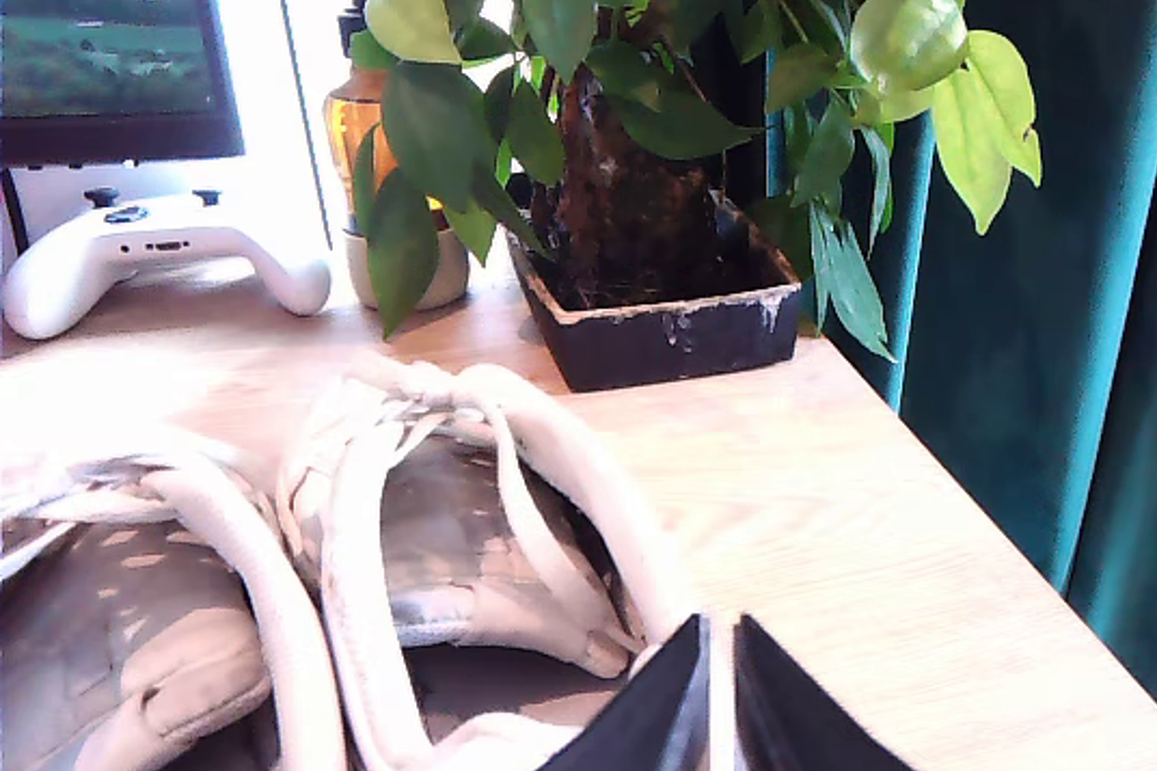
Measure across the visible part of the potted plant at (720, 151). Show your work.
True size ~ 30.7 cm
Endpoints: (361, 151), (1039, 151)
Size in the image = 1039 - 361 = 678 px
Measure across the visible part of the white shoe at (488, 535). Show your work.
True size ~ 8.2 cm
Endpoints: (335, 654), (604, 445)
Size in the image = sqrt((604 - 335)**2 + (654 - 445)**2) = 341 px
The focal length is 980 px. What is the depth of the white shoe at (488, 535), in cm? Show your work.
Distance from the camera = focal length * true size / size in the image = 980 * 8.2 / 341 = 23.6 cm
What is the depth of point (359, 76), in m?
0.45
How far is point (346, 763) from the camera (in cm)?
19.7
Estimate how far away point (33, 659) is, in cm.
23.5
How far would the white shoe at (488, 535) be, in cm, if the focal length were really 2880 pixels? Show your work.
Distance from the camera = focal length * true size / size in the image = 2880 * 8.2 / 341 = 69.3 cm
